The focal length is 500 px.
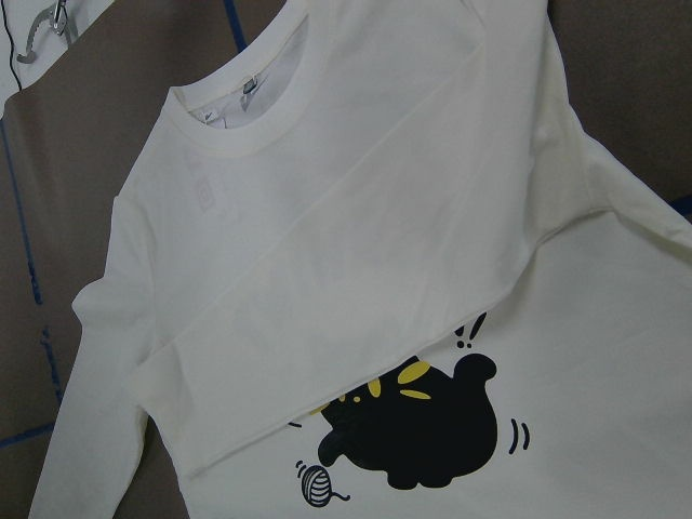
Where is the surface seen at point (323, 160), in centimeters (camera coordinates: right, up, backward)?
(-1.9, 7.7, -39.6)

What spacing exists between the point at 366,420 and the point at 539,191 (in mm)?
205

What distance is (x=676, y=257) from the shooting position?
0.894 ft

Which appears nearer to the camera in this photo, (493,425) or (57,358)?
(493,425)

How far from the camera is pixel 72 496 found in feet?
1.89

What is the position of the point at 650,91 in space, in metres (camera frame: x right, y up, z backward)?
(0.172, 0.094, -0.282)

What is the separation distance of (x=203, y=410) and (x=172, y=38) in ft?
1.17

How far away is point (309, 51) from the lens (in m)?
0.40

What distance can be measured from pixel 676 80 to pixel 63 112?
1.967 ft

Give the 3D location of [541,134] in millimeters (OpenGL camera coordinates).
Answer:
(121, 77, -313)

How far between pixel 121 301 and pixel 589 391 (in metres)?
0.45

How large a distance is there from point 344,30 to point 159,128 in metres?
0.22

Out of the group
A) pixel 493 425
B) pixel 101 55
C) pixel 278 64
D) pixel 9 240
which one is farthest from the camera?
pixel 9 240

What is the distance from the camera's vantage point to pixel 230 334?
0.45 m

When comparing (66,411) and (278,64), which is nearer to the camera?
(278,64)

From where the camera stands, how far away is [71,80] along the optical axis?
0.57 m

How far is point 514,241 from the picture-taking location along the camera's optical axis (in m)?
0.32

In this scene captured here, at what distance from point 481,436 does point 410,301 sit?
10.1 cm

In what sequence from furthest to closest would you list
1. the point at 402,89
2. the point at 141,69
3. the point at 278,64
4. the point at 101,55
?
1. the point at 101,55
2. the point at 141,69
3. the point at 278,64
4. the point at 402,89

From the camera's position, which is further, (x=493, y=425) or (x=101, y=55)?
(x=101, y=55)

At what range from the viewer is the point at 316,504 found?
40.0 centimetres

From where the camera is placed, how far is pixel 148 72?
0.50 m

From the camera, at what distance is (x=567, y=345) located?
0.30 m
